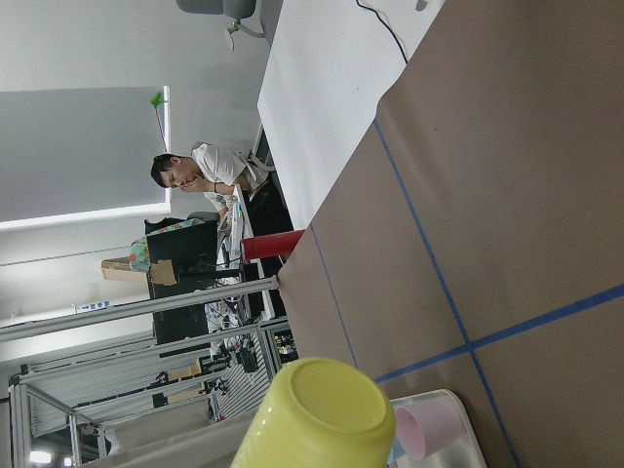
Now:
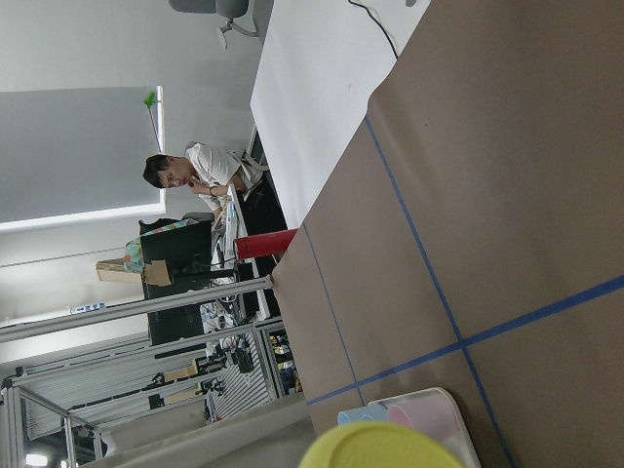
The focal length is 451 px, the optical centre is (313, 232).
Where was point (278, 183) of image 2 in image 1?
[284, 184]
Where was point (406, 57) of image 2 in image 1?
[416, 61]
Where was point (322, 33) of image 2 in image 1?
[330, 36]
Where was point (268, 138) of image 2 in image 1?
[275, 139]
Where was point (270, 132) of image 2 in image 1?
[277, 133]
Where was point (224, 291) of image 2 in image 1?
[230, 290]
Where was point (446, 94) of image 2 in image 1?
[456, 98]
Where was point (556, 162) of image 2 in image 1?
[566, 167]
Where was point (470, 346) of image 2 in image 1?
[478, 349]
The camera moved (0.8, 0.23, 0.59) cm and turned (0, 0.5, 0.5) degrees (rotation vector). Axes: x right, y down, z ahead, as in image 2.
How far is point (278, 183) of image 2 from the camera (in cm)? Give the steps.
Match in image 1: (284, 184)
Lens distortion: small
Corrected for the turn = (284, 184) rotated by (0, -0.5, -0.5) degrees = (280, 184)
Disparity in x = 280 - 278 = 2 px, too small to triangulate
Depth by eye ≈ 155.7 cm
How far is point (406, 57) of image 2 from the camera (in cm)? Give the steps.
Match in image 1: (416, 61)
Lens distortion: small
Corrected for the turn = (416, 61) rotated by (0, -0.5, -0.5) degrees = (410, 60)
Disparity in x = 410 - 406 = 4 px, too small to triangulate
Depth by eye ≈ 64.0 cm
